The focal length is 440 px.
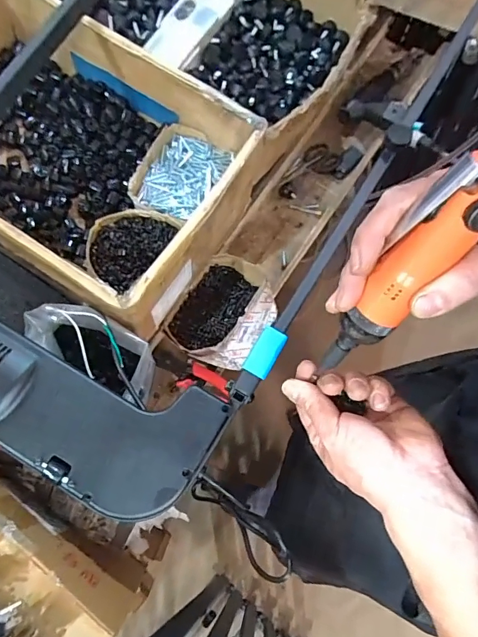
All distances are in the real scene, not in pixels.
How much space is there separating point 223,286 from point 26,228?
35.4 cm

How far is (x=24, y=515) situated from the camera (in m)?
0.446

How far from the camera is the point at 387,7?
955mm

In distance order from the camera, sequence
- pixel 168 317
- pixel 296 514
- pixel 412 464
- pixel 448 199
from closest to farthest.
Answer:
pixel 448 199, pixel 412 464, pixel 168 317, pixel 296 514

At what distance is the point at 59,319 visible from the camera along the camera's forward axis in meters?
0.568

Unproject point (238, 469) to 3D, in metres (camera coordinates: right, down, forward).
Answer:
(-0.007, 0.474, 1.311)

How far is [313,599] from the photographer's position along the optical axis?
123.5 cm

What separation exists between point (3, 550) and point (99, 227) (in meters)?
0.489

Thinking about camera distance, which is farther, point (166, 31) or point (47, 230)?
point (166, 31)

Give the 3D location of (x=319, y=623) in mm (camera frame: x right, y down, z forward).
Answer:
(234, 898, 1209)

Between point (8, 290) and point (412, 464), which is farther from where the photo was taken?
point (8, 290)

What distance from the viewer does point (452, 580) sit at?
1.024 ft

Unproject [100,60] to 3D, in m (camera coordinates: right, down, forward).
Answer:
(-0.234, -0.419, 0.763)

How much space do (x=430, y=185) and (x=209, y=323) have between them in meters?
0.469

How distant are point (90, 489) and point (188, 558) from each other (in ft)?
3.146

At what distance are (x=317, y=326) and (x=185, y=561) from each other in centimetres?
79.2

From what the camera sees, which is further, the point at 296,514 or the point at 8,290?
the point at 296,514

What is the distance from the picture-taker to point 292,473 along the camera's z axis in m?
1.023

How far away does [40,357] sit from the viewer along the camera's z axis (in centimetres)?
46.4

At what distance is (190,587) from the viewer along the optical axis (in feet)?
3.923

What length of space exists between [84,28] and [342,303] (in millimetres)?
655

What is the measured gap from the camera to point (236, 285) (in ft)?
2.486

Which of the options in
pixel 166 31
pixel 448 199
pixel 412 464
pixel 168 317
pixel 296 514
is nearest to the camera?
pixel 448 199
